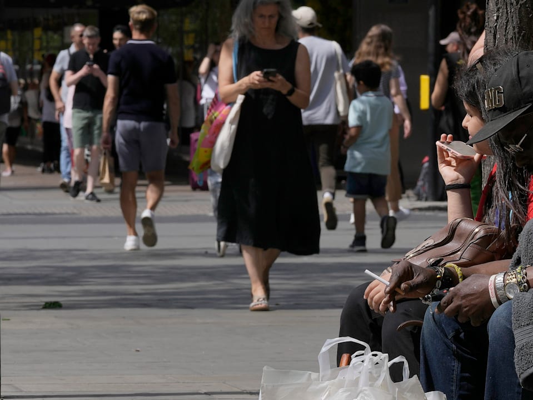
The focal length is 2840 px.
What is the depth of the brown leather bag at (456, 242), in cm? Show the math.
Edges: (407, 252), (505, 251)
Physical span: about 28.9 cm
Span in the image = sqrt((505 - 407)^2 + (252 - 251)^2) = 98 px
Depth = focal length * physical span / span in the image = 2840 * 28.9 / 98 = 837.5 cm
